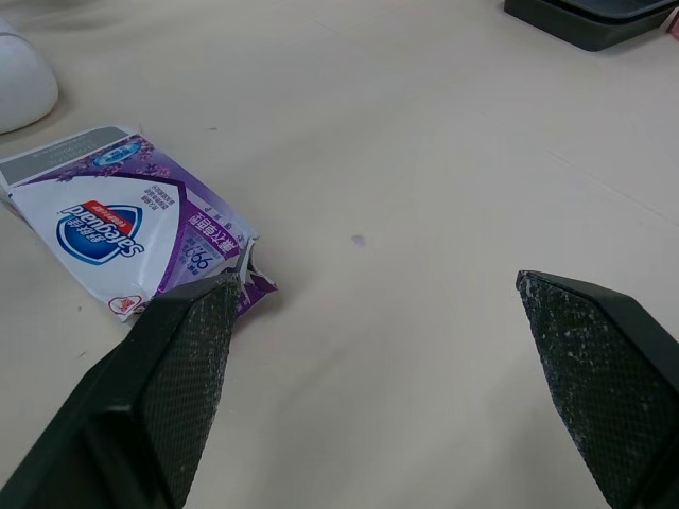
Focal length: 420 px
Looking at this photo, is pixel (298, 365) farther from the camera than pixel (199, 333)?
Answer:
Yep.
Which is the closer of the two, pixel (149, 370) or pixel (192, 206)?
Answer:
Pixel (149, 370).
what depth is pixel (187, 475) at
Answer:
7.1 cm.
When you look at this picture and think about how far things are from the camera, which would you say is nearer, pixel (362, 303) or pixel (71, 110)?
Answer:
Pixel (362, 303).
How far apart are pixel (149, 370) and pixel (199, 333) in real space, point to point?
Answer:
1.7 cm.
